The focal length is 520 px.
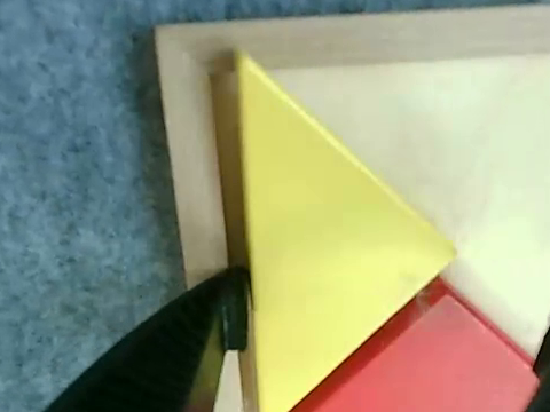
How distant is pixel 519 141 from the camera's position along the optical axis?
0.118 m

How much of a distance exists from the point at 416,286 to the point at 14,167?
0.093 metres

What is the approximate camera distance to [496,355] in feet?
0.430

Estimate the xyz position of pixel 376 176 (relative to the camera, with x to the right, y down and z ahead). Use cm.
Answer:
(2.2, -0.6, 10.9)

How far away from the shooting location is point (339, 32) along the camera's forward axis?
0.100m

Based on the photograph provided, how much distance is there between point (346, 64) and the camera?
0.341 ft

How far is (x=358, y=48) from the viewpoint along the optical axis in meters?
0.102

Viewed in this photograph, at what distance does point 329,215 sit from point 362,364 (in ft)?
0.141

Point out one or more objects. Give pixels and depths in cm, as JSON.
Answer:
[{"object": "yellow triangle", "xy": [315, 243], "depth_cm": 11.0}, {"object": "tray", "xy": [183, 174], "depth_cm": 10.9}]

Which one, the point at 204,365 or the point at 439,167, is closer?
the point at 204,365

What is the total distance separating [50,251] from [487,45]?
10.6cm

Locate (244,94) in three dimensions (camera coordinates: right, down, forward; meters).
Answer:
(-0.006, -0.021, 0.098)

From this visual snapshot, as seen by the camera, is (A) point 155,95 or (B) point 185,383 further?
(A) point 155,95

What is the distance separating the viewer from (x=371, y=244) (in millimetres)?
114

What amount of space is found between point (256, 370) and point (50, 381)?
0.054 meters

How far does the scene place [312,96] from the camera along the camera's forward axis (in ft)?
0.363

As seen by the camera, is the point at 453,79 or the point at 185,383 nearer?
the point at 185,383

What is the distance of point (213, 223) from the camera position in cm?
11.3
